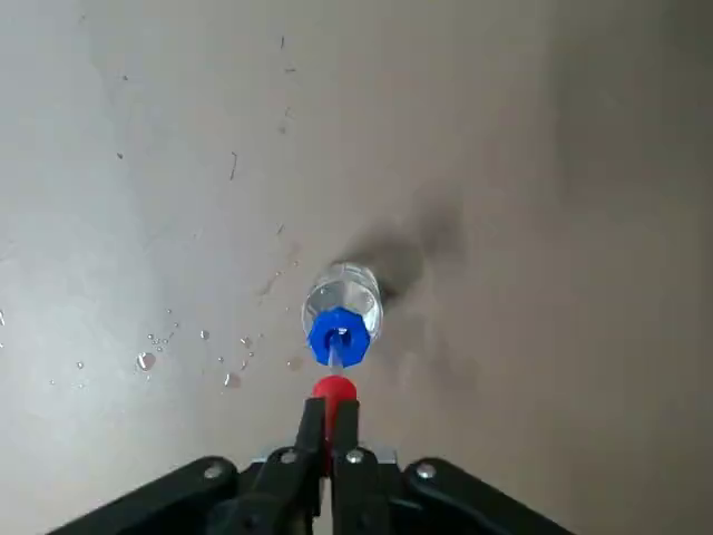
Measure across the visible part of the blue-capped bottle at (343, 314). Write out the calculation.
Physical size ≈ 5.9 cm
Edge pixels: (303, 328), (381, 302)
Size in the image = sqrt((381 - 303)^2 + (328 - 302)^2) = 82 px
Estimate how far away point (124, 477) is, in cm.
38.8
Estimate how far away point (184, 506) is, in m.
0.092
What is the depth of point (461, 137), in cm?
32.6
